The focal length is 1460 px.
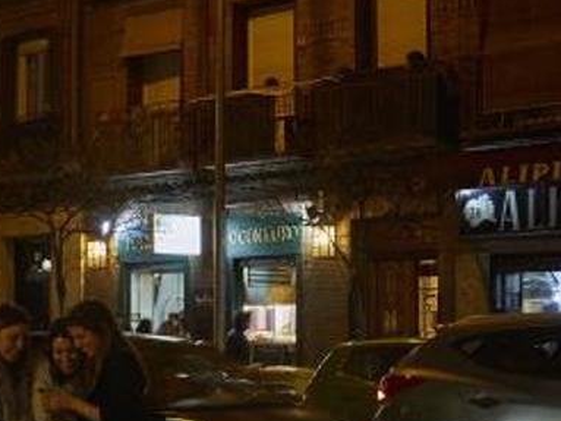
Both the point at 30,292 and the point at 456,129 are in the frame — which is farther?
the point at 30,292

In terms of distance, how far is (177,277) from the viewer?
2687cm

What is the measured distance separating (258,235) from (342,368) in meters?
10.5

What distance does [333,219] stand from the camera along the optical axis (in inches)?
889

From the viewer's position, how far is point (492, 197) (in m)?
21.9

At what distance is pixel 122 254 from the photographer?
2721 cm

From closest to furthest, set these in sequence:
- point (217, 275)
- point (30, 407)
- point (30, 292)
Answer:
1. point (30, 407)
2. point (217, 275)
3. point (30, 292)

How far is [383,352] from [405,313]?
29.3 feet

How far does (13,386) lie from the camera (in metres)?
6.44

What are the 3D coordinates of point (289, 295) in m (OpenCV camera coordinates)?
(0.14, 1.45, 24.82)

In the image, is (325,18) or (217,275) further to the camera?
(325,18)

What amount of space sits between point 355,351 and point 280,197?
9601mm

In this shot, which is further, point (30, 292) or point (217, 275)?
point (30, 292)

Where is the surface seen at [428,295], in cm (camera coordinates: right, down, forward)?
(233, 135, 2327)

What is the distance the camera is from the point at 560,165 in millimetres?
20555

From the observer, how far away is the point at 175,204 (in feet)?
85.2

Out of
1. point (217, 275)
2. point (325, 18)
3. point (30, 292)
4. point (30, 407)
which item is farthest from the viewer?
point (30, 292)

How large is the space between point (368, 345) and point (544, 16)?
8603 mm

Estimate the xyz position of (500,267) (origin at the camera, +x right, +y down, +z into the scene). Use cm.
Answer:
(327, 86, 2209)

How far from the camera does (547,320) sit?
36.0ft

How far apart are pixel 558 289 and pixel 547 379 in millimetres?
11081

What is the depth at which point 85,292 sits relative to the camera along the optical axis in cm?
2820

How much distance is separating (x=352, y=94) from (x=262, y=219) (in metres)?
3.08
